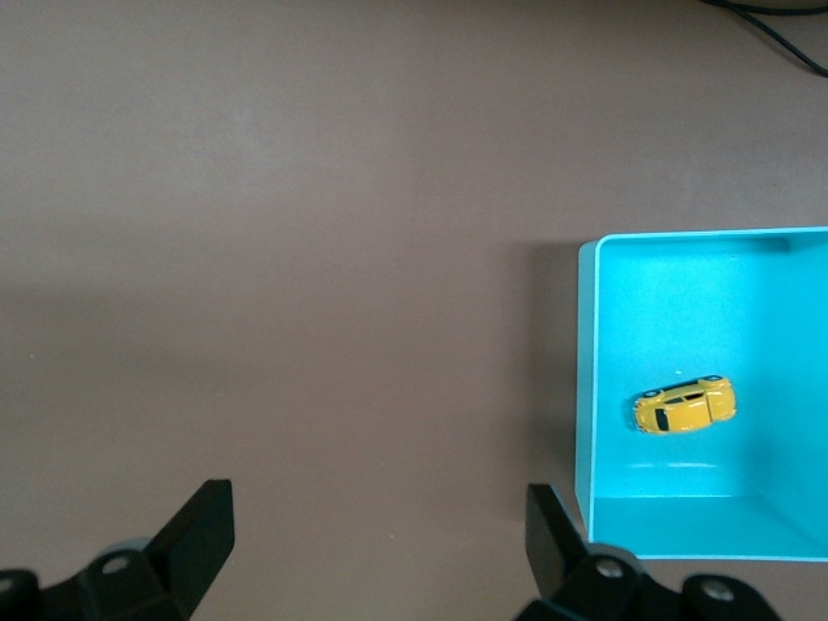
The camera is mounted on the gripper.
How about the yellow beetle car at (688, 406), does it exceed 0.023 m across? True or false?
True.

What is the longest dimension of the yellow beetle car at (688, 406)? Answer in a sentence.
Judging from the image, the yellow beetle car at (688, 406) is about 0.105 m long.

